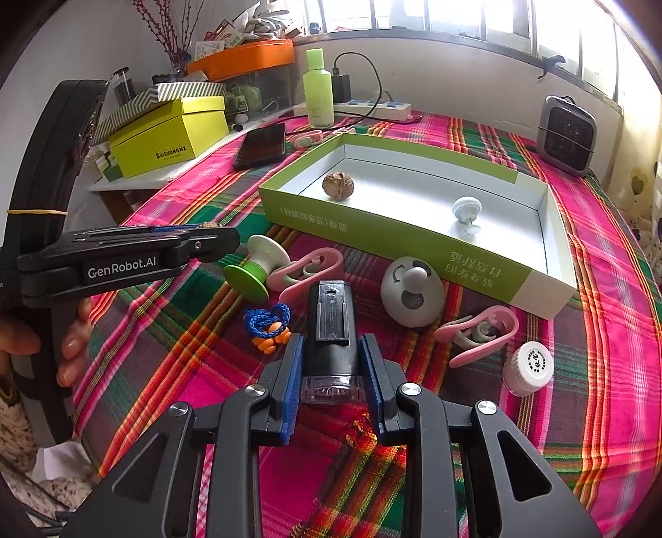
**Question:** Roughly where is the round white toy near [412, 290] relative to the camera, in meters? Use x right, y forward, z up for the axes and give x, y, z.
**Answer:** (0.045, 0.133, -0.007)

